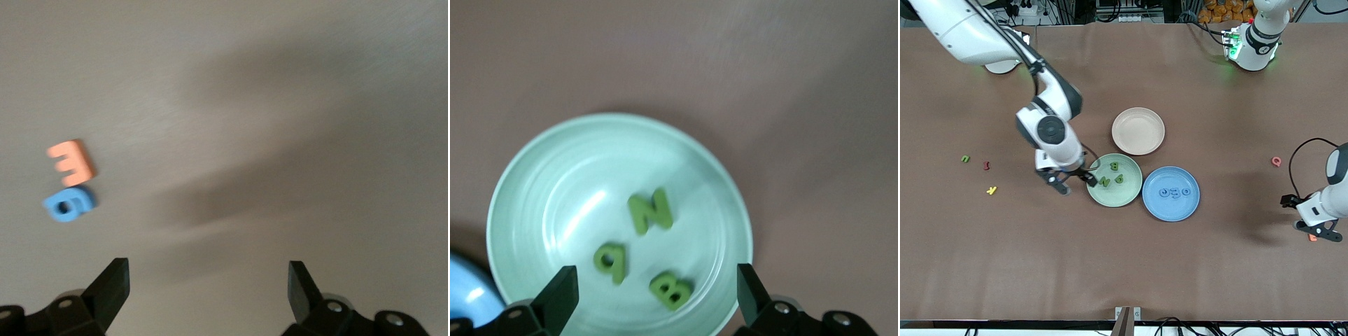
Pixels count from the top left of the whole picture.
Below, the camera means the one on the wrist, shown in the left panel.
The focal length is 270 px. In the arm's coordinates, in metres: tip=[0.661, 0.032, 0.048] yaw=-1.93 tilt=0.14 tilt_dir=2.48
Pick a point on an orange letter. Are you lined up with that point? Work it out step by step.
Orange letter: pixel (72, 161)
Spot straight below the gripper: (215, 234)
Offset right in the picture ≈ -0.104 m
Offset up in the picture ≈ 0.061 m
Picture right, in the arm's axes = (cos(yaw), sin(yaw)) = (cos(-1.93), sin(-1.93)) = (-0.352, -0.936)
Picture up, in the arm's axes = (-sin(yaw), cos(yaw)) = (0.936, -0.352)
Move = offset right × picture right + offset up × picture up = -0.104 × (-0.352, -0.936) + 0.061 × (0.936, -0.352) = (0.094, 0.076) m
New position = tip + move = (0.661, 0.032) + (0.094, 0.076) = (0.755, 0.108) m
Length of the move = √(0.094² + 0.076²) = 0.121 m
Lined up (within 0.02 m)? 0.121 ≥ 0.02, so no
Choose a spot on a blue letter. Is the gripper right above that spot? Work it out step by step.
Blue letter: pixel (67, 203)
Spot straight below the gripper: (215, 234)
Offset right in the picture ≈ -0.115 m
Offset up in the picture ≈ 0.028 m
Picture right, in the arm's axes = (cos(yaw), sin(yaw)) = (cos(-1.93), sin(-1.93)) = (-0.352, -0.936)
Picture up, in the arm's axes = (-sin(yaw), cos(yaw)) = (0.936, -0.352)
Move = offset right × picture right + offset up × picture up = -0.115 × (-0.352, -0.936) + 0.028 × (0.936, -0.352) = (0.067, 0.098) m
New position = tip + move = (0.661, 0.032) + (0.067, 0.098) = (0.728, 0.130) m
Length of the move = √(0.067² + 0.098²) = 0.119 m
Lined up (within 0.02 m)? 0.119 ≥ 0.02, so no
